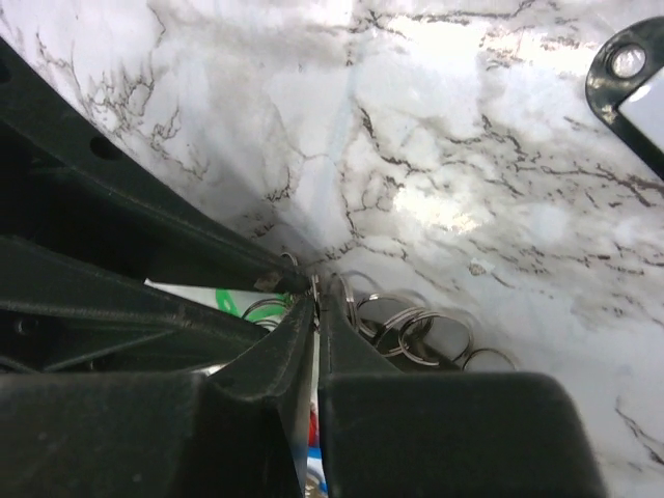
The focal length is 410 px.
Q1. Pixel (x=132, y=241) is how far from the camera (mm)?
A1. It's 145 mm away.

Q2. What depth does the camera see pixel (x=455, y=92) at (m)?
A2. About 0.112 m from the camera.

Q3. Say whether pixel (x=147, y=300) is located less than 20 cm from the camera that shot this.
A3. Yep.

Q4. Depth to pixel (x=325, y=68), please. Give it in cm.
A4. Estimated at 13.7 cm.

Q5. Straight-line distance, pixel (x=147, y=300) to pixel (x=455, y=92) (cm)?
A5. I'd say 10.5 cm.

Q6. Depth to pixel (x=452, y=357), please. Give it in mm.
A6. That's 133 mm.

